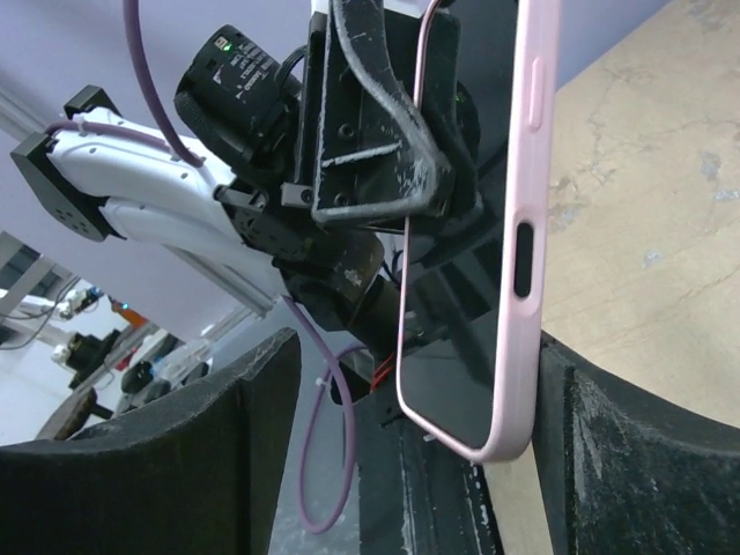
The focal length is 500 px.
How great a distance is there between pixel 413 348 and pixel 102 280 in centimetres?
98.1

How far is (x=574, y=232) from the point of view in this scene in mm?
433

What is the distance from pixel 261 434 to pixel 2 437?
3098mm

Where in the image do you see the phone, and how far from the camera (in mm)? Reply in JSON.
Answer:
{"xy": [459, 289], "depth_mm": 143}

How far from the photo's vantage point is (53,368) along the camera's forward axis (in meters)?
2.868

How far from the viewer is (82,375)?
161.1 centimetres

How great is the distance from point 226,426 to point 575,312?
0.340 meters

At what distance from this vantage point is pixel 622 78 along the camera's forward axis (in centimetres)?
53.1

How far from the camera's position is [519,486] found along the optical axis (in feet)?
1.052

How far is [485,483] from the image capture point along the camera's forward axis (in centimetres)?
34.2

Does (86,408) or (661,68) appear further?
(86,408)

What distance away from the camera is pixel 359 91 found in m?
0.216

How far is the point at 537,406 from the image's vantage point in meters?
0.123

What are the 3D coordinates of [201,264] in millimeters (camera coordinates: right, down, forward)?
(-249, -19, 774)

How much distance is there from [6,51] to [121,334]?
1.135 metres

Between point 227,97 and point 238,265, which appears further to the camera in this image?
point 238,265

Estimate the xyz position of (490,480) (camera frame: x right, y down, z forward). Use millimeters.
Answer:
(84, 141, 340)

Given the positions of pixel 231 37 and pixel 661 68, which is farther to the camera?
pixel 661 68
